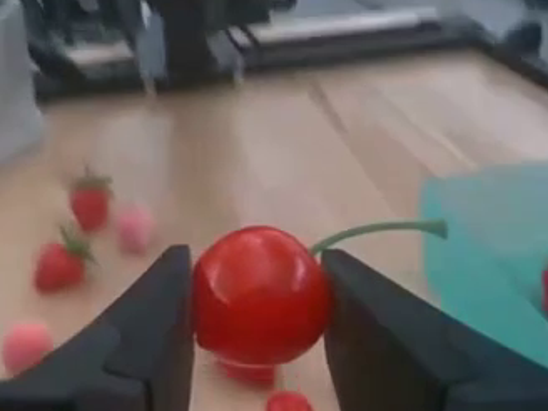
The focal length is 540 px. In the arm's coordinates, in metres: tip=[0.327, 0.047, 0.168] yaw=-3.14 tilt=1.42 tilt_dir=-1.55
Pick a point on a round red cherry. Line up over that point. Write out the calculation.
Round red cherry: pixel (261, 298)
Going straight down, the gripper lands at: (252, 288)
Gap right in the image ~ 0.001 m
Gap up in the image ~ -0.014 m
Image right, in the arm's axes = (cos(yaw), sin(yaw)) = (cos(-3.14), sin(-3.14)) = (-1.000, -0.002)
Image up, in the arm's axes = (-sin(yaw), cos(yaw)) = (0.002, -1.000)
Move = gap right * image right + gap up * image up = 0.001 * (-1.000, -0.002) + (-0.014) * (0.002, -1.000) = (-0.001, 0.014) m
Goal = tip + move = (0.327, 0.047) + (-0.001, 0.014) = (0.326, 0.061) m
Length of the move = sqrt((-0.001)**2 + 0.014**2) = 0.014 m
Lined up before the move (within 0.02 m)? 0.014 < 0.02, so yes
